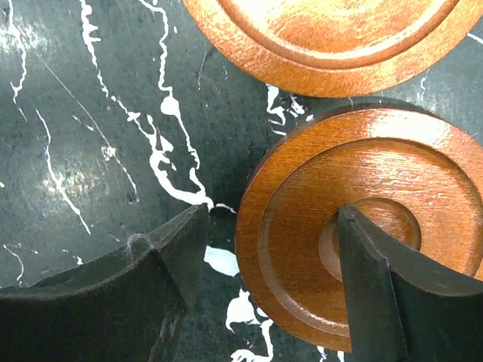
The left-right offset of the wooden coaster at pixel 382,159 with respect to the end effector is 4.2 cm to the right.
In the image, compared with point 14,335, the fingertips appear higher.
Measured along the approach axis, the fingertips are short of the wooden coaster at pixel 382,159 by 1.0 cm.
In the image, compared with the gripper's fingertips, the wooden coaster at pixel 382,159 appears higher.
